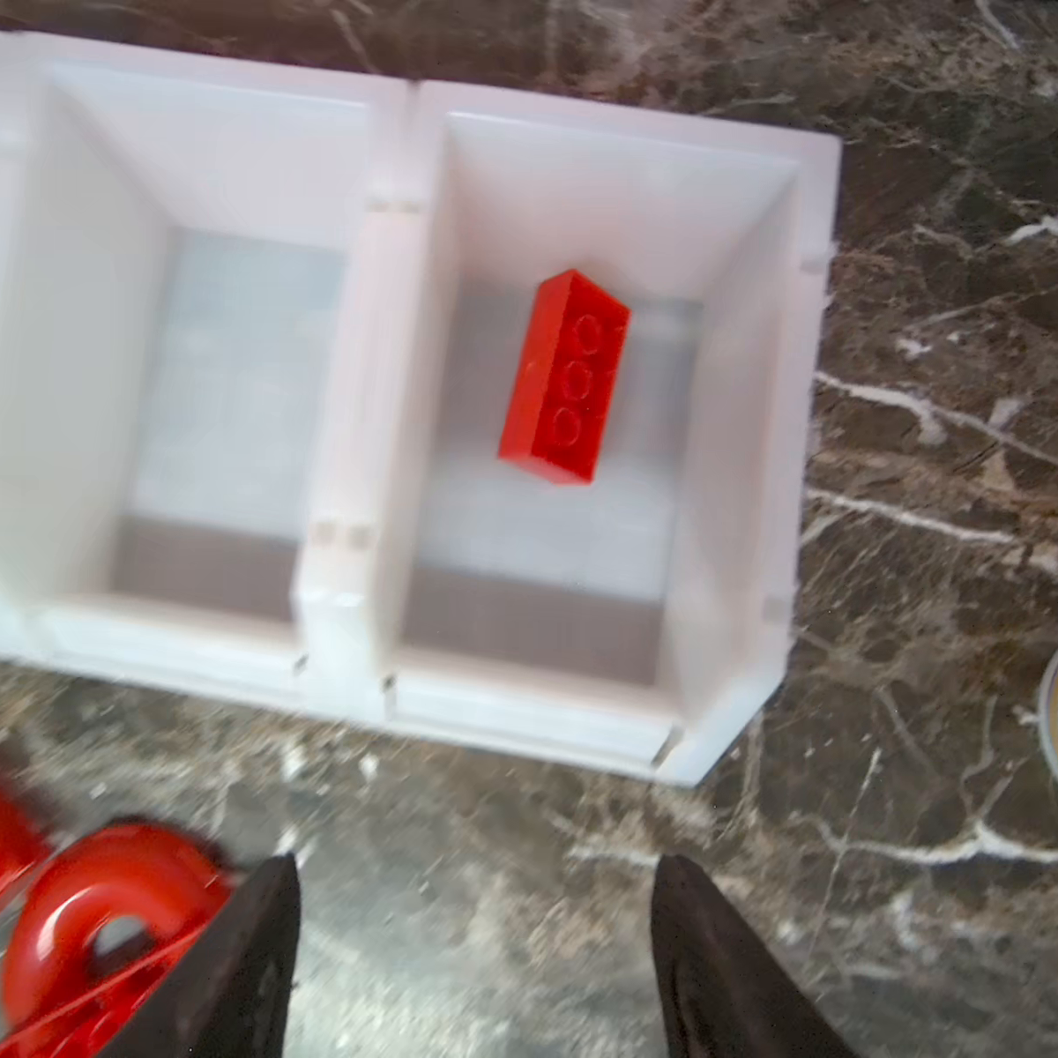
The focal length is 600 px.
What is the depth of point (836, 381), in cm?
23.6
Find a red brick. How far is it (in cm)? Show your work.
Position in the image: (563, 375)
Endpoints: (519, 366), (614, 388)
Size in the image = √((614 - 519)² + (388 - 366)²) = 98 px
Physical size ≈ 3.5 cm
Distance = focal length × physical size / size in the image = 600 × 3.5 / 98 = 21.4 cm
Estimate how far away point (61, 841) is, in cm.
24.0
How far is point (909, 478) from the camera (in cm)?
23.3
